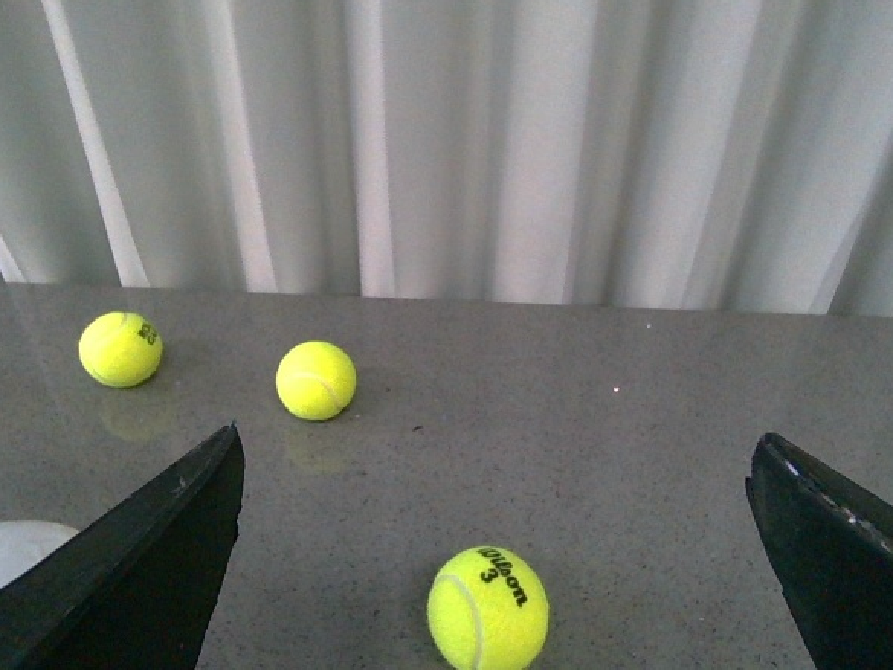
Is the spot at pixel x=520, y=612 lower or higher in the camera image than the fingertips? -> lower
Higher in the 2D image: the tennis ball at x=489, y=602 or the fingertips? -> the fingertips
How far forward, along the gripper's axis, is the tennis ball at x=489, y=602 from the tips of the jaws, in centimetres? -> roughly 12.3 cm
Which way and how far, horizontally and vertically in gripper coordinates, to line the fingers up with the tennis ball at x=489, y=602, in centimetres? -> 1.9 cm right / 22.1 cm down
